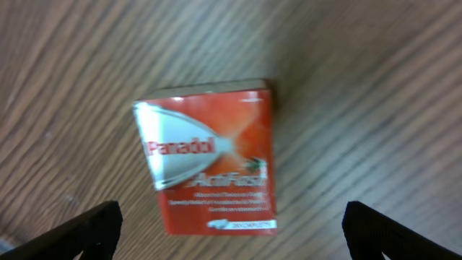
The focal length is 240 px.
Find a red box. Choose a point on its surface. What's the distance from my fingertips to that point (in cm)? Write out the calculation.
Where the fingertips would meet: pixel (228, 215), depth ~ 9.5 cm
Red box: pixel (210, 166), depth ~ 12.7 cm
Forward = object depth - fingertip depth = 12.7 - 9.5 = 3.2 cm
Right of the fingertips ~ -1.0 cm
Down from the fingertips ~ -1.5 cm
Straight-line distance = sqrt(forward**2 + right**2 + down**2) = sqrt(3.2**2 + (-1.0)**2 + (-1.5)**2) = 3.7 cm
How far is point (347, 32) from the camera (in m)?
0.127
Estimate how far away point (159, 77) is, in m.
0.147
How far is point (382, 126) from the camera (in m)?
0.140
